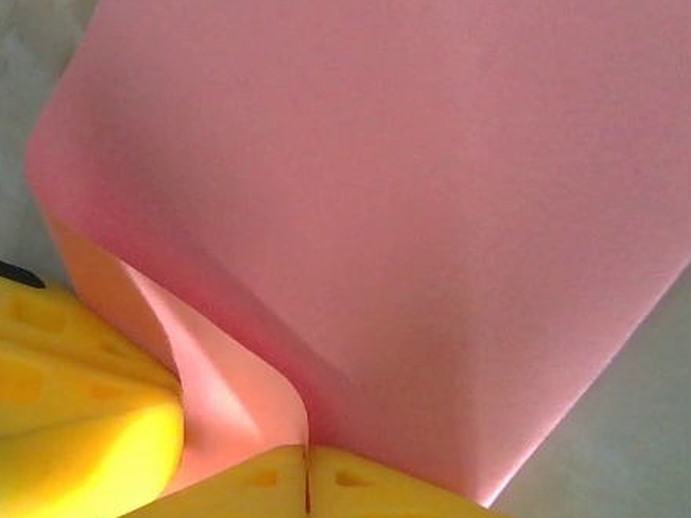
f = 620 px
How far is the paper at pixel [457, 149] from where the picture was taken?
About 8 centimetres

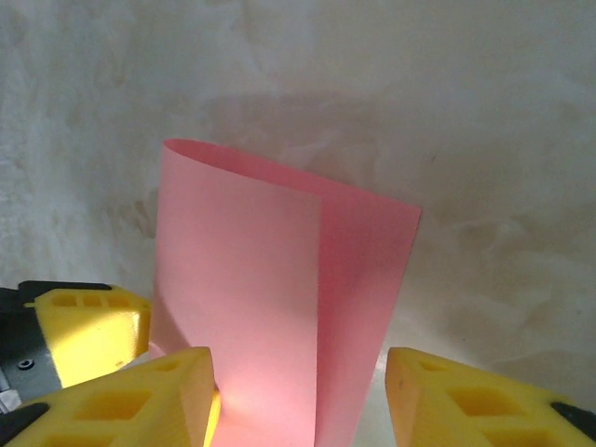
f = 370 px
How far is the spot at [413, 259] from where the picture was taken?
About 11 centimetres

